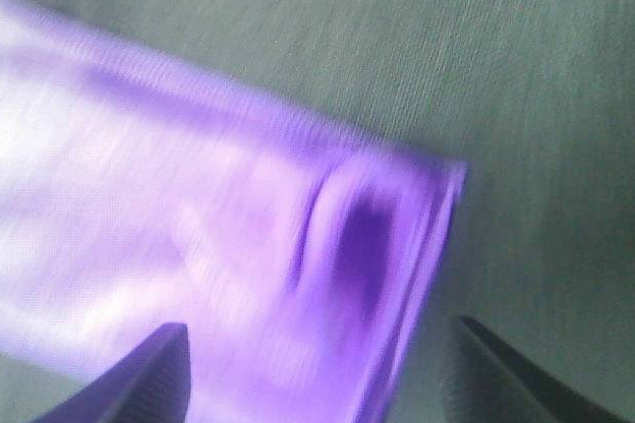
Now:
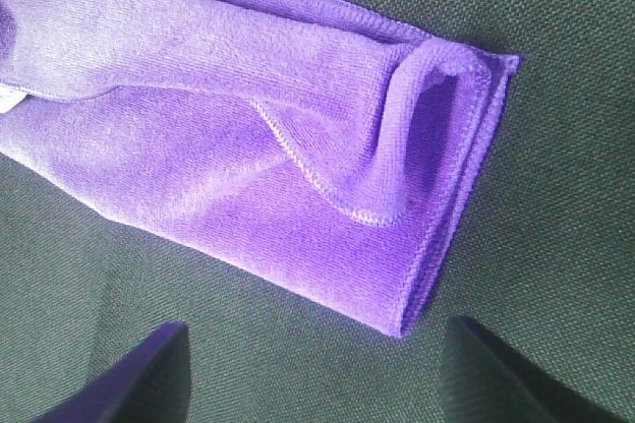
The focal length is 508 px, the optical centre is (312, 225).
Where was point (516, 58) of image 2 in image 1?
[463, 165]
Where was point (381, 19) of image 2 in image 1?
[313, 123]
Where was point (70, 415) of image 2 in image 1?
on the gripper
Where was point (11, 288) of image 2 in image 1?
out of view
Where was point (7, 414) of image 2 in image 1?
out of view
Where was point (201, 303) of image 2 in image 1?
out of view
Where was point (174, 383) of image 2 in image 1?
on the gripper
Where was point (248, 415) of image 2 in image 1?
out of view
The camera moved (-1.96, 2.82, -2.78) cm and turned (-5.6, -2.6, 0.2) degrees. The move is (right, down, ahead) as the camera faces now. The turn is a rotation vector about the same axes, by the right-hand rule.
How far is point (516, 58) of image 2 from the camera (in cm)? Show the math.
Match in image 1: (463, 165)
Lens distortion: small
Without the rotation = (463, 165) rotated by (5.6, 2.6, -0.2) degrees = (491, 112)
Parallax in y = 112 - 58 = 54 px
Pixels from centre = 112 - 225 = -113 px
Depth = (focal length * move down - pixels from centre * move ahead) / parallax = (508 * 2.82 - (-113) * (-2.78)) / 54 = (1432.56 - 314.14) / 54 = 1118.42 / 54 = 20.7 cm
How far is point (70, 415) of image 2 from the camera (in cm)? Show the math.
Match in image 1: it moves with the camera, so can't triangulate
Estimated depth ~ 7.8 cm
